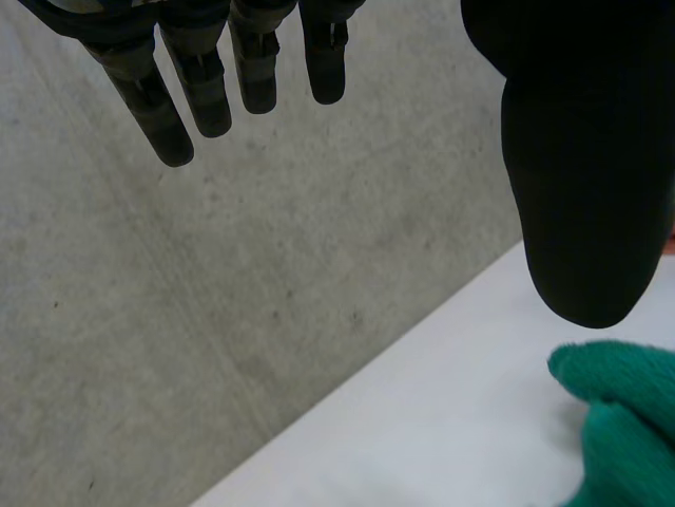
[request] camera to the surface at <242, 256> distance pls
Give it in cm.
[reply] Roughly 61 cm
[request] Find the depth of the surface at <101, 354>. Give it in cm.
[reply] Roughly 52 cm
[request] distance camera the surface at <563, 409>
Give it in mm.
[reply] Roughly 353 mm
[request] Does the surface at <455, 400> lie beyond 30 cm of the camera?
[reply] Yes
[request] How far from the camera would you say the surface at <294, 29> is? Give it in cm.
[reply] Roughly 67 cm
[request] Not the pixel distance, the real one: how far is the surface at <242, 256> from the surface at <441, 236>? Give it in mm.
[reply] Roughly 374 mm
